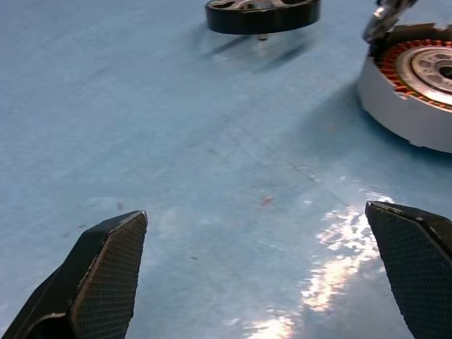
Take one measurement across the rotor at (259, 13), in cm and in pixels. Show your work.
Actual size ≈ 8.0 cm
Edges: (205, 13), (319, 13)
Apparent size = 319 - 205 = 114 px
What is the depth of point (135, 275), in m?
0.10
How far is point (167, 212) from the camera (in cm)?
16.2
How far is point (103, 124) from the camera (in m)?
0.20
